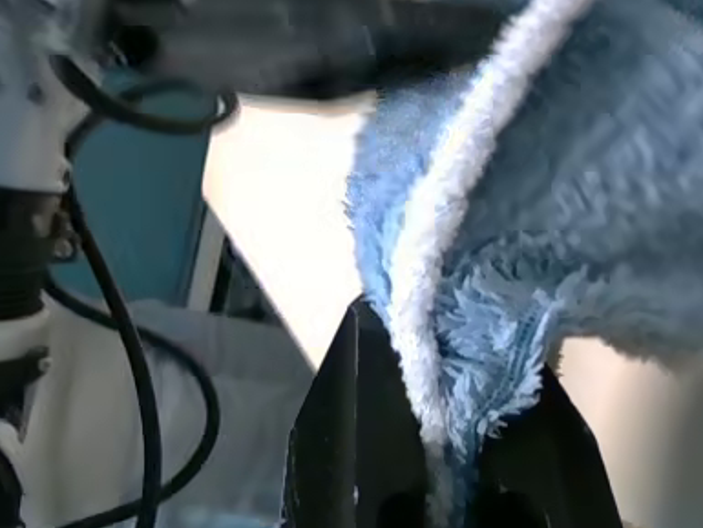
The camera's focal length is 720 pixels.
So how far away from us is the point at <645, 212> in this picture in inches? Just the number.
3.6
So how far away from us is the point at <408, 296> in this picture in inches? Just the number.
3.7
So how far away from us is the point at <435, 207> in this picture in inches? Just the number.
3.7
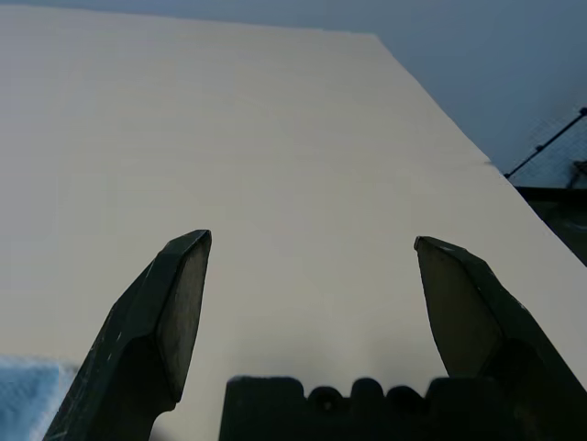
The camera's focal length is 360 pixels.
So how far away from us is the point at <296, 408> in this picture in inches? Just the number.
2.4
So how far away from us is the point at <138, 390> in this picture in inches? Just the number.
2.9
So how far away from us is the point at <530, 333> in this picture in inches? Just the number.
3.0
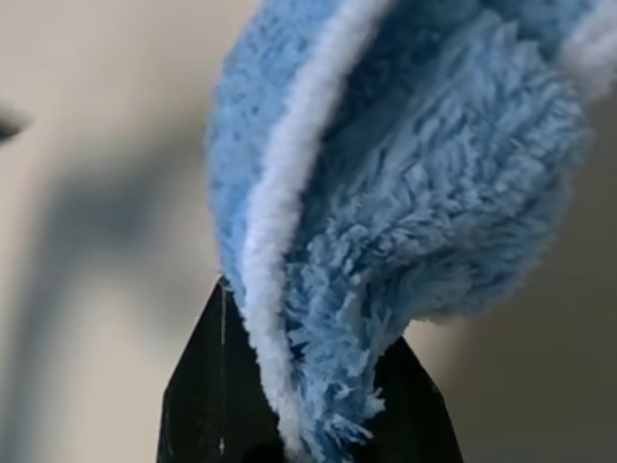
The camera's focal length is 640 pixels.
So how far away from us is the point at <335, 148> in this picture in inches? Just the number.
3.5
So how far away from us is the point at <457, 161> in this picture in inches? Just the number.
3.4
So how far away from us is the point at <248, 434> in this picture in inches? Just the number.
3.2
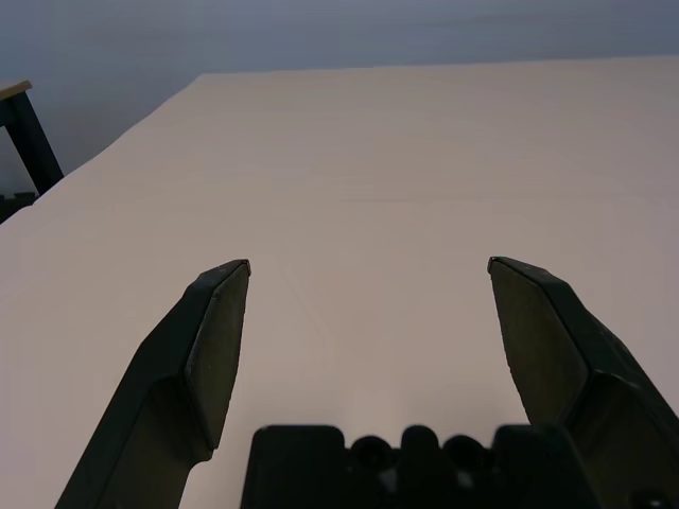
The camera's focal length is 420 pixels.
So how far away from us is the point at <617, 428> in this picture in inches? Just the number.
2.9
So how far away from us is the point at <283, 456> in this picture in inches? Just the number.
2.3
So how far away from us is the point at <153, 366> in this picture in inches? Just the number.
3.0
